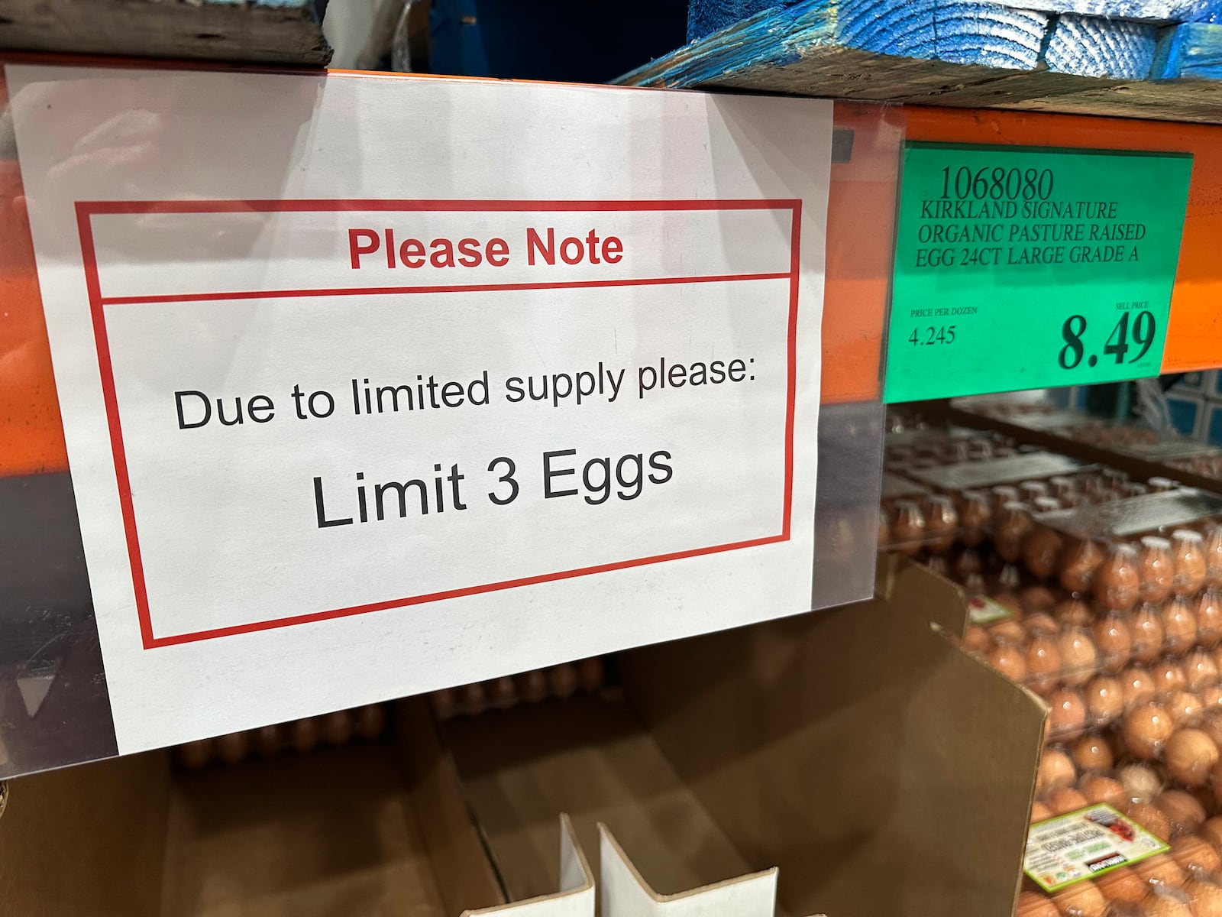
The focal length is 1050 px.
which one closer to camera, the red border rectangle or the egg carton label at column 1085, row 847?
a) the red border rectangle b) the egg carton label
a) the red border rectangle
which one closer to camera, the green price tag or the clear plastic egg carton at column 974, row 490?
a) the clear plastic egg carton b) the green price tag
b) the green price tag
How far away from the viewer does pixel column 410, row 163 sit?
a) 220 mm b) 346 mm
b) 346 mm
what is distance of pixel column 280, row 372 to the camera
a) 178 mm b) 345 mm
b) 345 mm
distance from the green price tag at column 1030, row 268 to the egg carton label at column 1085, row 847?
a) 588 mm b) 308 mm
b) 308 mm
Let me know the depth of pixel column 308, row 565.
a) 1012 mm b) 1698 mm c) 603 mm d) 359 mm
d) 359 mm
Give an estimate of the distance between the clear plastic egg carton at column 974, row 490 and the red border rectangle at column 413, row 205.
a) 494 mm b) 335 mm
a) 494 mm
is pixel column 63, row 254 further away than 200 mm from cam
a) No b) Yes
b) Yes
